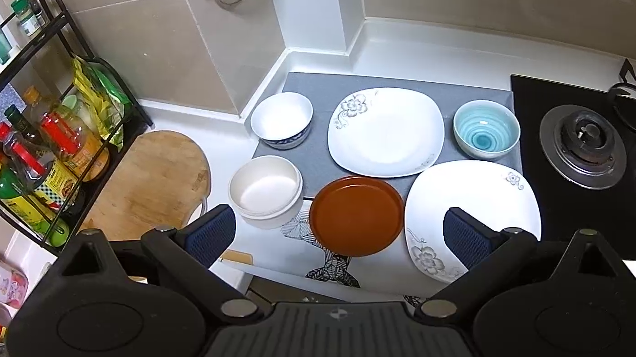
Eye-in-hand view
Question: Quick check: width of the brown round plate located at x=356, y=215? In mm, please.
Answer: 148 millimeters

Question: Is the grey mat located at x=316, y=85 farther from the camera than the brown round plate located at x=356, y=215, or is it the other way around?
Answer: The grey mat

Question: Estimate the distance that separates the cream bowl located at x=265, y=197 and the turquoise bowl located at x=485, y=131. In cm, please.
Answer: 41.3 centimeters

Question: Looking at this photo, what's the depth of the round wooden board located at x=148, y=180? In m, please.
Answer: 0.618 meters

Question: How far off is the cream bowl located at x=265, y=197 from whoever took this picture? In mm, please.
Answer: 566 millimeters

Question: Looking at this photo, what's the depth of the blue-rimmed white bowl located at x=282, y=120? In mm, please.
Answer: 640 millimeters

